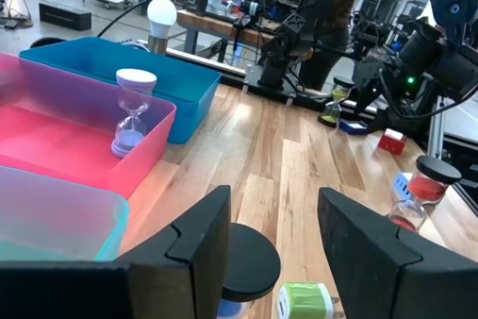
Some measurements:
Operator: Quick sanity check: is the black-capped hourglass near <249, 266> closer than 0.14 meters to the end effector tips? True or false?
Robot: True.
